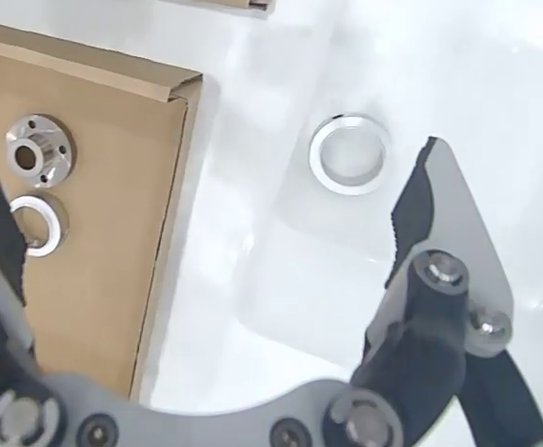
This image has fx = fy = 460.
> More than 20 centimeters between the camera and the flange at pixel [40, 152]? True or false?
True
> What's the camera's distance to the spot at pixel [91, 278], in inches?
14.0
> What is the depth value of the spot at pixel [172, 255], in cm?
33.9
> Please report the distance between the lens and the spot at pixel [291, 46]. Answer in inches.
10.6
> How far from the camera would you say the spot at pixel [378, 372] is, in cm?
7.8
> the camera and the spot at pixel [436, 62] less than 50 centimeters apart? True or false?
True
